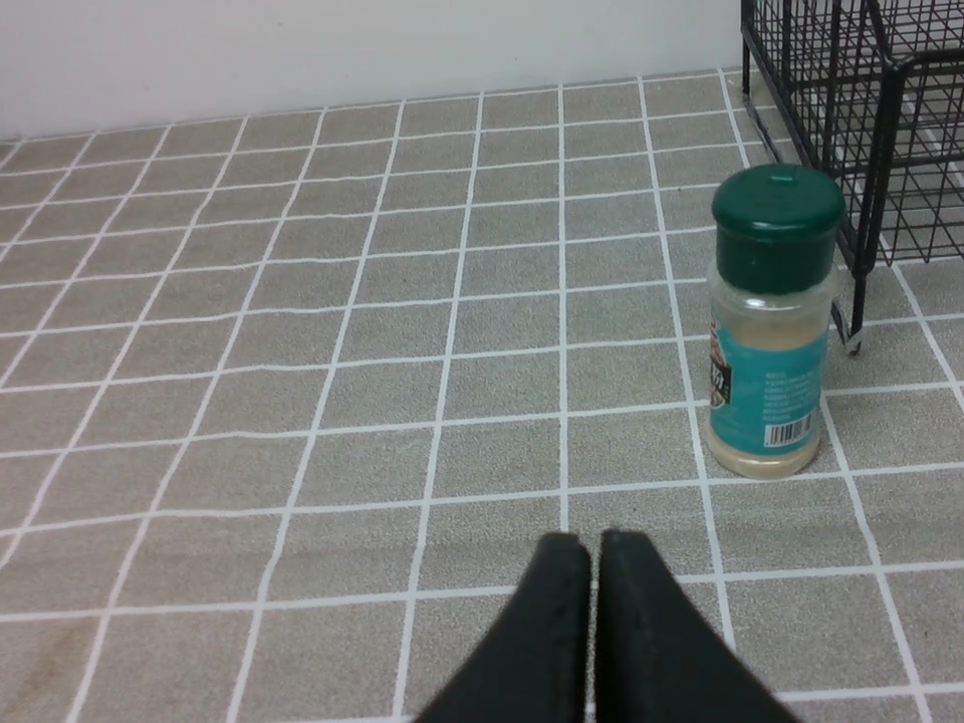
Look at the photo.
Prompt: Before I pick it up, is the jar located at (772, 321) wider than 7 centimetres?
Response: No.

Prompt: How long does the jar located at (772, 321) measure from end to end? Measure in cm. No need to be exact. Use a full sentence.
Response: Lengthwise, the jar located at (772, 321) comes in at around 11 centimetres.

